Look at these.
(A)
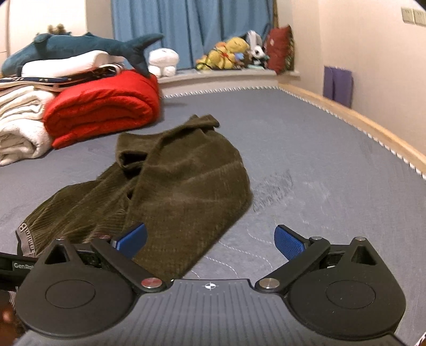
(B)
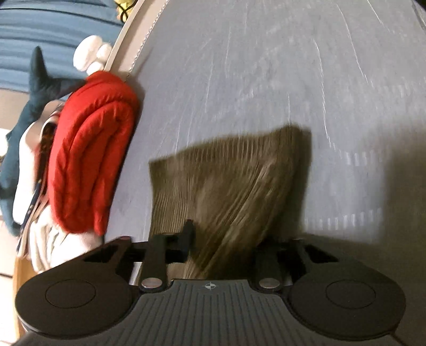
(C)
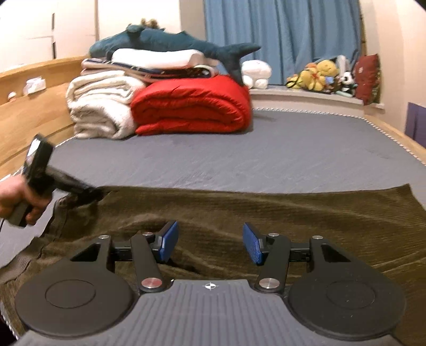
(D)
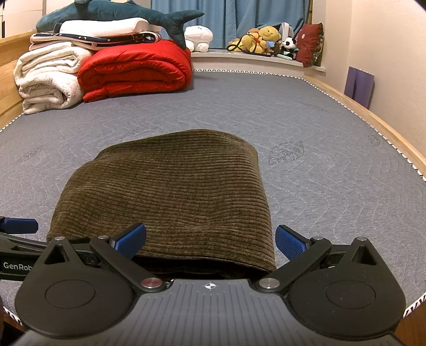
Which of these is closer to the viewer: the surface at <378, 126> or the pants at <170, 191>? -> the pants at <170, 191>
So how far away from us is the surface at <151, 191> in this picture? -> 28.2cm
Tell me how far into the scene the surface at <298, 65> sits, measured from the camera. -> 126.8cm
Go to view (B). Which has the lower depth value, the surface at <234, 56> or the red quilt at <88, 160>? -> the surface at <234, 56>
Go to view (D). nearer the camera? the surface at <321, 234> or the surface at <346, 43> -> the surface at <321, 234>
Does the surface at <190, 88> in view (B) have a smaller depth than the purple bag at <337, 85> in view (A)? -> yes
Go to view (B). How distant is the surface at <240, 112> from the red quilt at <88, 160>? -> 51.6cm
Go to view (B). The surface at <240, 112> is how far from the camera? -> 22.6cm
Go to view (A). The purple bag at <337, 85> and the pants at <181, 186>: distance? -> 122.5cm
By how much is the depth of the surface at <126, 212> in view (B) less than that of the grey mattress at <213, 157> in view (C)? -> 15.5cm
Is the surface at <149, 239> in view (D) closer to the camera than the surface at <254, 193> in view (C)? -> yes
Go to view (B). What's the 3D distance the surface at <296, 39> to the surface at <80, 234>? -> 93.7cm
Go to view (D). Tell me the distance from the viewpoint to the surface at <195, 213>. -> 26.0cm
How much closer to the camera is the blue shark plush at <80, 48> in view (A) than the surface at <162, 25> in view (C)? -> 43.8cm
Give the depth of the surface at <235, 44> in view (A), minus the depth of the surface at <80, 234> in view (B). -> 59.5cm
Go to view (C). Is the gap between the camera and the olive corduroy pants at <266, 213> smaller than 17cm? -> no
